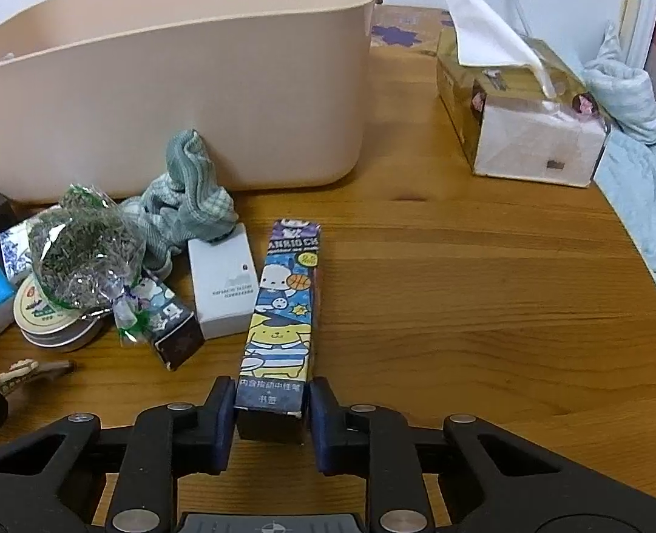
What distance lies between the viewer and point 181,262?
0.241 meters

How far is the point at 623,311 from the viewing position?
0.223 meters

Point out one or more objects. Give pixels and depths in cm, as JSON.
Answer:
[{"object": "small carton", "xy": [171, 328], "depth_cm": 18.2}, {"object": "long carton", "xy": [283, 318], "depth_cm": 15.2}, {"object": "tissue box", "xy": [513, 113], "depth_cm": 26.1}, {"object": "cloth", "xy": [186, 203], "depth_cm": 20.9}, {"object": "worktop", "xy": [488, 343], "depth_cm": 21.0}, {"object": "bin", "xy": [168, 99], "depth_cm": 21.2}]

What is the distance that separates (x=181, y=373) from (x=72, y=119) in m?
0.153

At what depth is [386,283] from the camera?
23.4 cm

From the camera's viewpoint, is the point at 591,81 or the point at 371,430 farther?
the point at 591,81

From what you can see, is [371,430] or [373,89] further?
[373,89]

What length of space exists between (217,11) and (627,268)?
14.99 inches

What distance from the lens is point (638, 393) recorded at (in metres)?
0.187

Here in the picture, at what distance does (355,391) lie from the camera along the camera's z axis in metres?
0.192

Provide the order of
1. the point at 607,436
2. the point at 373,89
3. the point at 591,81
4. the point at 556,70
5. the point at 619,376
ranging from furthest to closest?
the point at 591,81, the point at 373,89, the point at 556,70, the point at 619,376, the point at 607,436

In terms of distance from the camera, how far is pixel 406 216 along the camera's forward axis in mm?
270

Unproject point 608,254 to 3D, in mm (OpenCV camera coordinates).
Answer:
(183, -9, 253)

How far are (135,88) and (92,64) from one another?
26mm

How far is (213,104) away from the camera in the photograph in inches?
8.59

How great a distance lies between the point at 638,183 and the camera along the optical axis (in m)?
0.436

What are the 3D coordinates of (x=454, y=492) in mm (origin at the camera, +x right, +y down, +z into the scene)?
(26, 44, 79)

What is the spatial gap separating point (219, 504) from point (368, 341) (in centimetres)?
9.9
